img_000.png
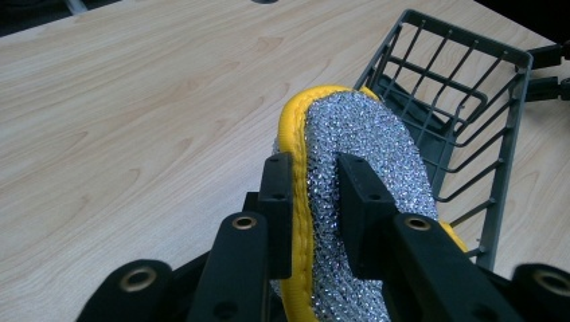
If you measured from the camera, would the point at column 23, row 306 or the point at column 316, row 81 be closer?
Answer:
the point at column 23, row 306
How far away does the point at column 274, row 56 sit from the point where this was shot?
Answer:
0.330 m
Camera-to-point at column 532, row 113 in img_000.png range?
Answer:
0.316 m
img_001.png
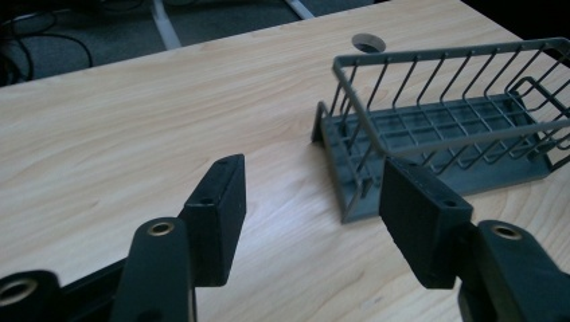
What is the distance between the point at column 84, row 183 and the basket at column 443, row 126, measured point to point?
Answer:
0.341 m
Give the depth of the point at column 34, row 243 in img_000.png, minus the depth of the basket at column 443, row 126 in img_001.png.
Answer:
-0.085 m
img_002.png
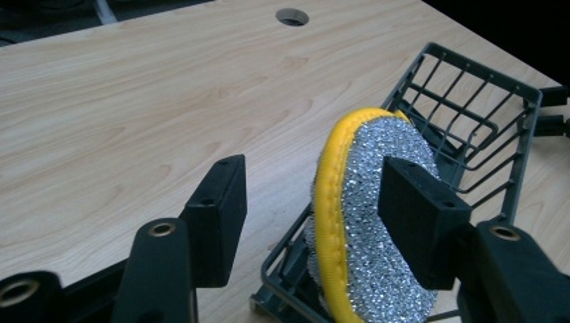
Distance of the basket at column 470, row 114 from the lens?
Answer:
0.255 m
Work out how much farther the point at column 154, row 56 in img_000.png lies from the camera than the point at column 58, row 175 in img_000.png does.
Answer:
0.079 m
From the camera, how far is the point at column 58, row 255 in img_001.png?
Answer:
0.216 m
